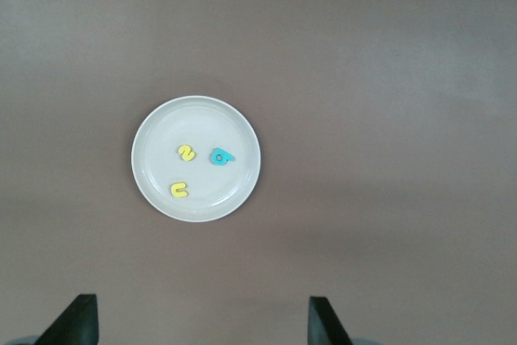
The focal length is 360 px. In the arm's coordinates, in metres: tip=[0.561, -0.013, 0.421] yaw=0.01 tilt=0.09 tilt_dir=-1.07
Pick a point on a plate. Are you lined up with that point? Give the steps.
Plate: pixel (195, 153)
Spot straight below the gripper: (208, 158)
Gap right in the picture ≈ -0.020 m
Gap up in the picture ≈ 0.008 m
Picture right, in the arm's axes = (cos(yaw), sin(yaw)) = (cos(0.01), sin(0.01)) = (1.000, 0.010)
Picture up, in the arm's axes = (-sin(yaw), cos(yaw)) = (-0.010, 1.000)
Move = gap right · picture right + gap up · picture up = -0.020 · (1.000, 0.010) + 0.008 · (-0.010, 1.000) = (-0.020, 0.008) m
Target = tip + move = (0.561, -0.013) + (-0.020, 0.008) = (0.541, -0.005) m
Distance to move = √((-0.020)² + 0.008²) = 0.022 m
Lined up (within 0.02 m)? 0.022 ≥ 0.02, so no
